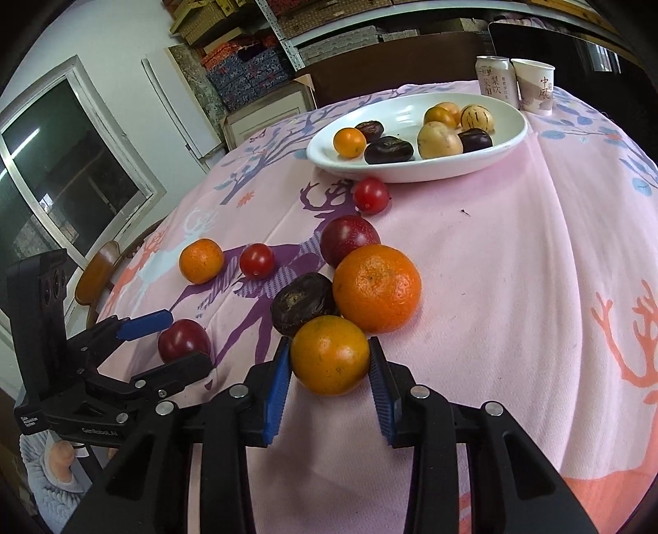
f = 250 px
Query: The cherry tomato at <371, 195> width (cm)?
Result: 2.9
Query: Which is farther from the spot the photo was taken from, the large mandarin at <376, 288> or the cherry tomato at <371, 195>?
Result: cherry tomato
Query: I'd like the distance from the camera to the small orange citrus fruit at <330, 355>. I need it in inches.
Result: 4.0
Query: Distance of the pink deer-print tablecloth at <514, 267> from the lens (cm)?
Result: 12.2
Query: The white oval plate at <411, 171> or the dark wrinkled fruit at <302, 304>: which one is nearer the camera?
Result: dark wrinkled fruit
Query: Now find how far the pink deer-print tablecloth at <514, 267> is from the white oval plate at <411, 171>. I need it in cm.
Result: 10.0
